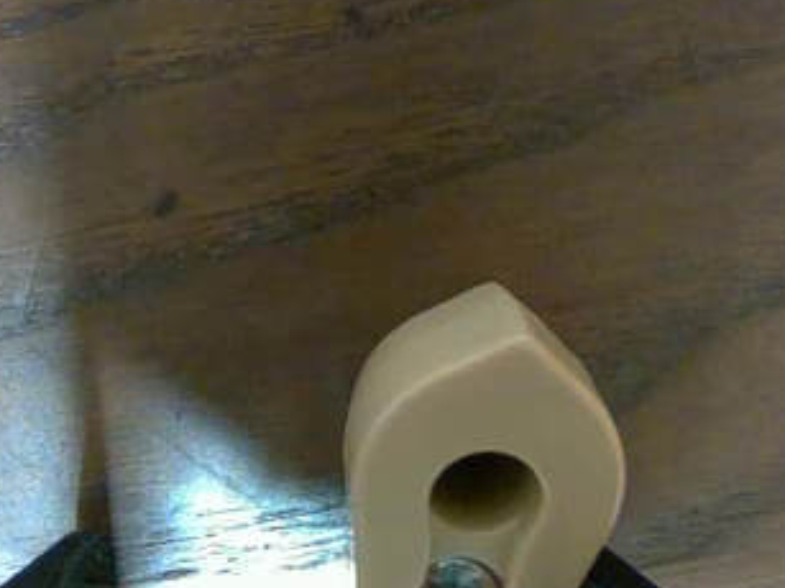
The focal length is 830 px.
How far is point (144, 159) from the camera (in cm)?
8.1
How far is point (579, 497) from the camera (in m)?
0.078
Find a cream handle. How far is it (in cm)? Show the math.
Pixel: (474, 527)
Endpoints: (353, 517), (608, 535)
Apparent size = √((608 - 353)² + (535 - 517)²) = 256 px
True size ≈ 2.5 cm
Depth = focal length × true size / apparent size = 830 × 2.5 / 256 = 8.1 cm
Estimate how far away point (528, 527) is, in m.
0.080
